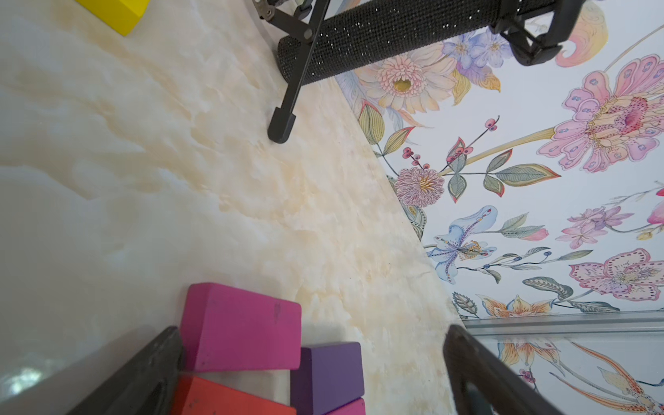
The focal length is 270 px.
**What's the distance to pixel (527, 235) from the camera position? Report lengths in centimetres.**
52.0 cm.

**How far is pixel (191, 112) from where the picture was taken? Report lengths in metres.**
0.130 m.

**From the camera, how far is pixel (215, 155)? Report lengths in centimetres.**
13.8 cm.

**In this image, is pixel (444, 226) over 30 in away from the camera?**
No.

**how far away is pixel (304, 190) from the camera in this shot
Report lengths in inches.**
8.1 in.

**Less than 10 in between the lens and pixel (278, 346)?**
Yes.

